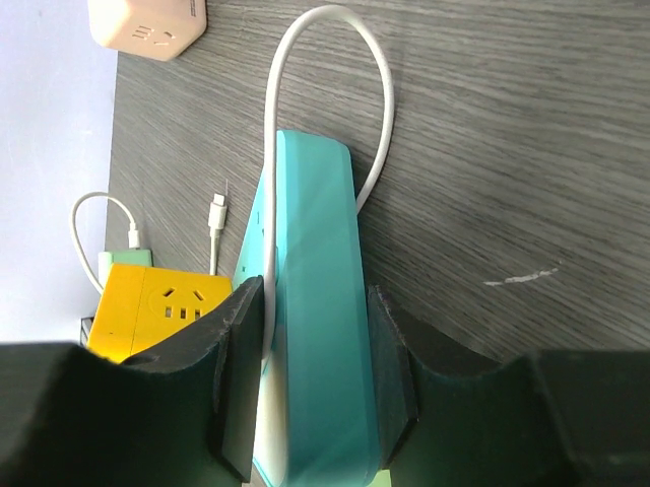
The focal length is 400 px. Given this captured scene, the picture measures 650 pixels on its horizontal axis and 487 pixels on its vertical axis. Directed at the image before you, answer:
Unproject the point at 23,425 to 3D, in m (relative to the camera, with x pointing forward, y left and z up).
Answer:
(0.032, 0.024, -0.015)

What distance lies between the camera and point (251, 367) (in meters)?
0.100

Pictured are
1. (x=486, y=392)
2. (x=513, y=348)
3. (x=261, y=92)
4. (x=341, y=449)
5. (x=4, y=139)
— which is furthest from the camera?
(x=4, y=139)

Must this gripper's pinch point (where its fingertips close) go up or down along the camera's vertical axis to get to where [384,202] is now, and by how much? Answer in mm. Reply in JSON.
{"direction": "up", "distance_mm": 35}

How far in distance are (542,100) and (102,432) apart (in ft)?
0.444

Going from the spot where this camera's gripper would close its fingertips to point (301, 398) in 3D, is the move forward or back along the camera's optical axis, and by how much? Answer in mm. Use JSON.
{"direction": "back", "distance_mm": 36}

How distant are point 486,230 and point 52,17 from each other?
47.8 centimetres

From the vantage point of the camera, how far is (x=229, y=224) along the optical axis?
0.259m

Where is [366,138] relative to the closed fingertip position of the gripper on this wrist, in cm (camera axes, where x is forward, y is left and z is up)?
(2.2, -2.0, 6.3)

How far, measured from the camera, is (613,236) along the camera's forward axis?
0.110 m

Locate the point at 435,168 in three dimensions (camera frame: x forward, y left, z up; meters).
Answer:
(0.148, -0.041, 0.028)

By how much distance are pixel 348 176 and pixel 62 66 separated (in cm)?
42.5

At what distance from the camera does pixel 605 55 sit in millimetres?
108

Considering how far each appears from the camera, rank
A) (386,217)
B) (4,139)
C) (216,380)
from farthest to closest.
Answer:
(4,139) > (386,217) > (216,380)

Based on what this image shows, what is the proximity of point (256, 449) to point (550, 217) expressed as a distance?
12.3cm

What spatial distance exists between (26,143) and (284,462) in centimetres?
48.7

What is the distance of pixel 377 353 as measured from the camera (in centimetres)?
10.3

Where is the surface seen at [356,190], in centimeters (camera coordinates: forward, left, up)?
(17.7, -1.4, 2.3)

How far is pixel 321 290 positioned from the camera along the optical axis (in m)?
0.131

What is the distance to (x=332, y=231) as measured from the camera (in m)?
0.144

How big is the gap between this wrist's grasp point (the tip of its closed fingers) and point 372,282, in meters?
0.034

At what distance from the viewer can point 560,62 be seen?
11.6cm

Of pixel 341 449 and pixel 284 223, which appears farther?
pixel 284 223

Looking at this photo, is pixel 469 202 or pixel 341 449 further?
pixel 469 202

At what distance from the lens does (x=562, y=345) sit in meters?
0.122

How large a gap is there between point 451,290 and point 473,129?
58 millimetres
